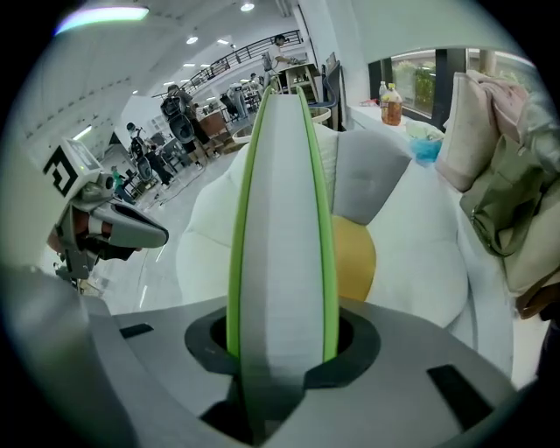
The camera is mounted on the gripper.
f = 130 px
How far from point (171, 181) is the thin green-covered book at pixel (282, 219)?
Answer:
3474mm
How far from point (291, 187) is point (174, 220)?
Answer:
1735mm
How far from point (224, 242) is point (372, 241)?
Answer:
470mm
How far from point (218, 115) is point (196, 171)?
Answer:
1169mm
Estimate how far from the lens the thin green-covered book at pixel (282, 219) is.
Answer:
58mm
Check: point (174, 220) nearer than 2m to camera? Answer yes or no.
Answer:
yes
